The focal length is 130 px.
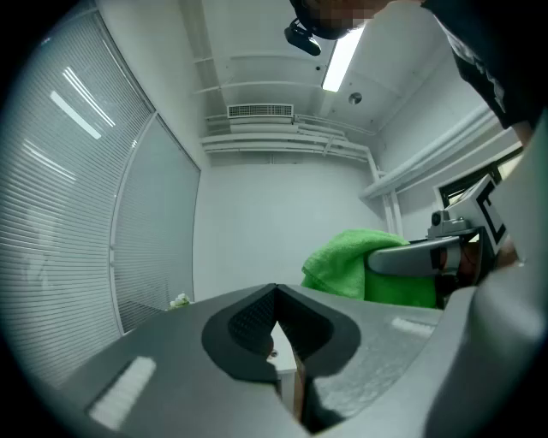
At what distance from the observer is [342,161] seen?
2.282 m

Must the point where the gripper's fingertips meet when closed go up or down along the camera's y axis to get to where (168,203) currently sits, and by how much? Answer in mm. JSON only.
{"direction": "up", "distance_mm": 222}

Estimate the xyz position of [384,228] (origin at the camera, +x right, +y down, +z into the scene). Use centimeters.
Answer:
(200.1, 17.1, 195.7)

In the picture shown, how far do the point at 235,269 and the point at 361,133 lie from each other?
3.103 meters

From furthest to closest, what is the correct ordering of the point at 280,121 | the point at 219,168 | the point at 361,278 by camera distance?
the point at 219,168, the point at 280,121, the point at 361,278

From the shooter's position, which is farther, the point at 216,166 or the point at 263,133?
the point at 216,166

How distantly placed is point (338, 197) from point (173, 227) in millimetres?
2399

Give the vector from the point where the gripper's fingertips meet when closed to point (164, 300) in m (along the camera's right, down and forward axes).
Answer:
(-1.052, 0.718, 0.767)

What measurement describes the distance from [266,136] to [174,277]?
2132 mm

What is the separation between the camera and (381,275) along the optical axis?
9.7 centimetres

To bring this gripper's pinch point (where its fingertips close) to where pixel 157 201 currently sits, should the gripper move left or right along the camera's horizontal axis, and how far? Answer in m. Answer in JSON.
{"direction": "left", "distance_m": 1.086}

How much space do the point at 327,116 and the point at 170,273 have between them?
3156 millimetres

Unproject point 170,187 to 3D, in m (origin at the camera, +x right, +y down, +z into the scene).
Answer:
(-1.098, -0.336, 1.123)

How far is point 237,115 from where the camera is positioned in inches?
55.68

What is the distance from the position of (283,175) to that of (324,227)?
42.03 inches

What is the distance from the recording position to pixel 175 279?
110.0 centimetres

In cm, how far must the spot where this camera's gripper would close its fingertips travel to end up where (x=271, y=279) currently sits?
175.1

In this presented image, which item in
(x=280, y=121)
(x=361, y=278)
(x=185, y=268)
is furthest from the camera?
(x=280, y=121)

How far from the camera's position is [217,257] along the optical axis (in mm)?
1685

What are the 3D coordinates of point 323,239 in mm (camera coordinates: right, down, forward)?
(725, 308, 1865)

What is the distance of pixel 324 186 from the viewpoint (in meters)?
2.095

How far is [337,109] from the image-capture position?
168.1 cm

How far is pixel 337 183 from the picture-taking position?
2.134 metres

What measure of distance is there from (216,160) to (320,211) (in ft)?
6.689

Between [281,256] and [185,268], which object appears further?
[281,256]

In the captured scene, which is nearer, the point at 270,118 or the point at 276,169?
the point at 270,118

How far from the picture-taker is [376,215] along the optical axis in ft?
6.616
